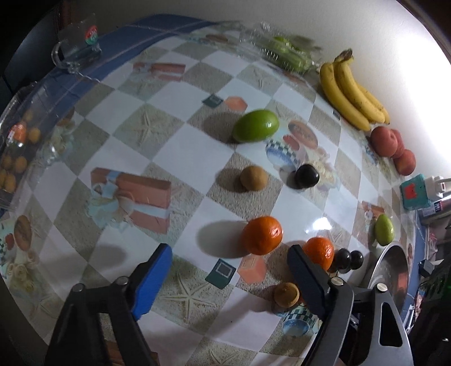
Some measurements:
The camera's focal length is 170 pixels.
Could you tell me the width of the brown fruit? In cm, please.
2.7cm or so.
The orange and the brown fruit: which one is nearer to the camera?
Should be the orange.
how far the green mango @ (256, 125) from the plum @ (307, 175)
In cm, please.
About 8.1cm apart.
